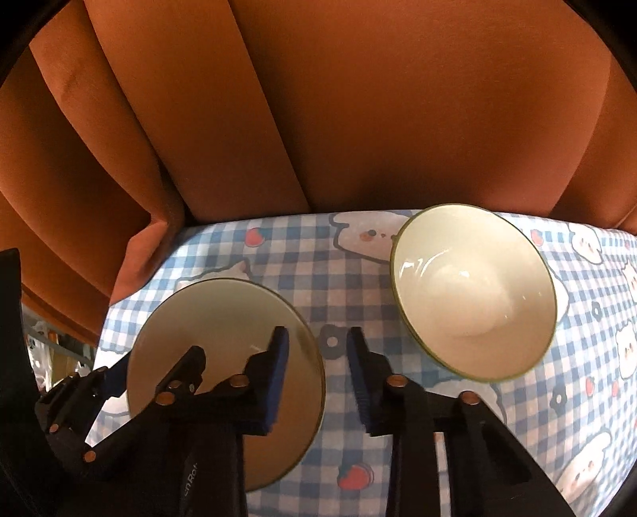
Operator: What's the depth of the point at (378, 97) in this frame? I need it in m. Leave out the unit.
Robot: 0.141
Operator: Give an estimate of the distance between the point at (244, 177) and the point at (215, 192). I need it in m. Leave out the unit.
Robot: 0.036
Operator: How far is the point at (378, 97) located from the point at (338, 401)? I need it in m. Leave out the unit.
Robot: 0.224
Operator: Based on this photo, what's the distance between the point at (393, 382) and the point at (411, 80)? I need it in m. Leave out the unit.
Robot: 0.185
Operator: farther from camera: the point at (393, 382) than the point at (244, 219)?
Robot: nope
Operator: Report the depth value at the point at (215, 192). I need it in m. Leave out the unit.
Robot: 0.215
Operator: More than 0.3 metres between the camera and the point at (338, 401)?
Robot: nope
